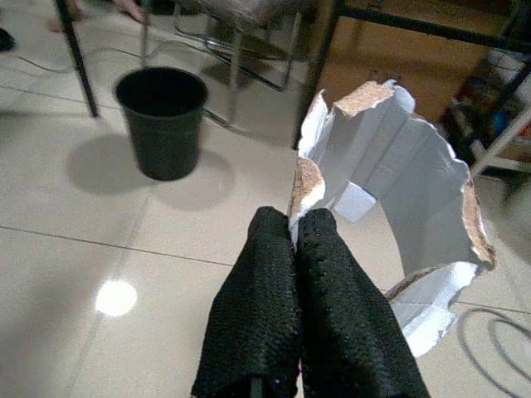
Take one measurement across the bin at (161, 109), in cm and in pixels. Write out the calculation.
Actual size ≈ 32.1 cm
Opposite edges: (161, 67), (161, 180)
Apparent size = 180 - 67 = 113 px
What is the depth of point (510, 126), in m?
1.057
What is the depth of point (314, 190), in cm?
8.6
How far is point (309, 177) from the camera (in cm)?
8.9
